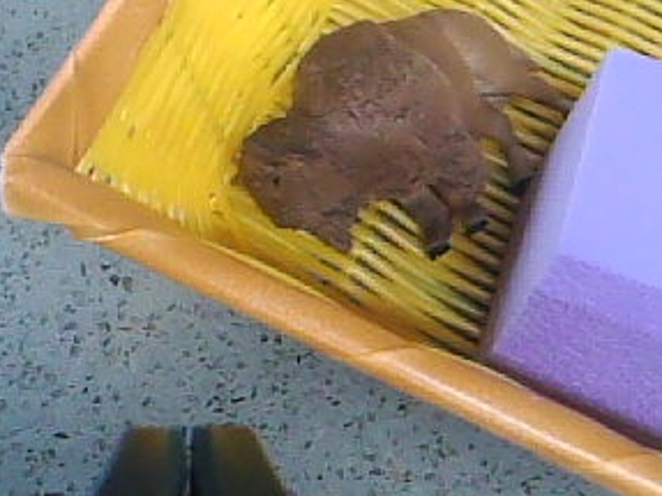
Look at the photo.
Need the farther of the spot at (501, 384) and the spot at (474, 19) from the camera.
The spot at (474, 19).

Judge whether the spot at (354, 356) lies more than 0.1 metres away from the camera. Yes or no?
Yes.

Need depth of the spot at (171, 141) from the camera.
0.256 metres.

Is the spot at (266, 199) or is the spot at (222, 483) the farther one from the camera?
The spot at (266, 199).

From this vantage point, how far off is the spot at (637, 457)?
0.207 metres.

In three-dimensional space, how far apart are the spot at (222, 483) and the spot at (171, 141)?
0.166 metres.

